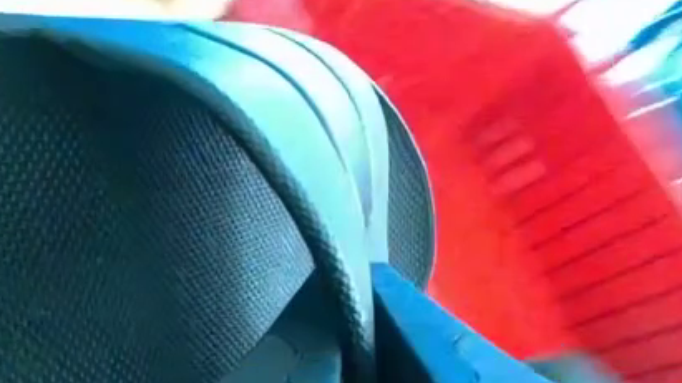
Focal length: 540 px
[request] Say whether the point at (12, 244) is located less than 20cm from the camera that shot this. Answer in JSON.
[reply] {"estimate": true}
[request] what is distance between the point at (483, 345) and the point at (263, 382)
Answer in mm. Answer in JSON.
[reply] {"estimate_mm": 30}
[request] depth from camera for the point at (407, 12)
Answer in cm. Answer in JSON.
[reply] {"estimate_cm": 50.9}
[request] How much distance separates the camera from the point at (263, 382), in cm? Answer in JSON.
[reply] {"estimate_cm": 6.1}
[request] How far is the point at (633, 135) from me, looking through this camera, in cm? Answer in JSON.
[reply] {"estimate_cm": 55.9}
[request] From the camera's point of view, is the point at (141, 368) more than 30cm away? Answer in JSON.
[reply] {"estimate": false}
